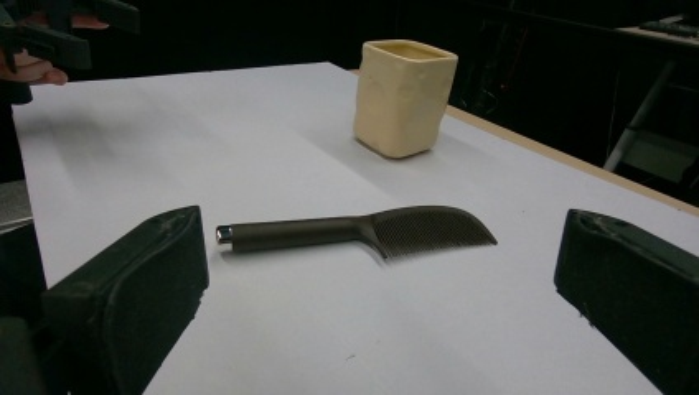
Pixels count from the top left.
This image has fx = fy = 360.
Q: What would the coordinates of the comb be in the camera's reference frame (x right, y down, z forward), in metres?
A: 0.045, 0.027, 0.280
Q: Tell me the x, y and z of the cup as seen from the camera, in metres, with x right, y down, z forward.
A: 0.054, -0.120, 0.338
